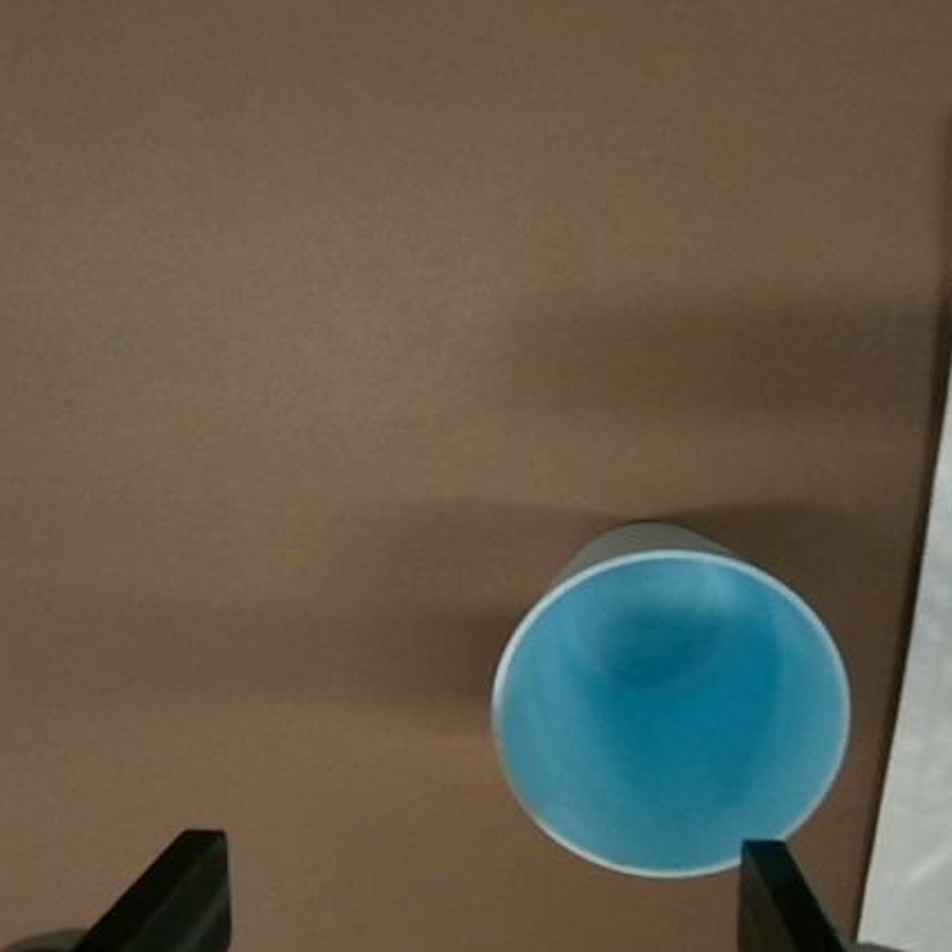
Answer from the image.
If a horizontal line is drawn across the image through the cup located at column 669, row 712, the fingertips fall below it.
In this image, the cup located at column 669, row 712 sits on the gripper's right.
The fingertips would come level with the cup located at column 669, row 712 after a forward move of 99 mm.
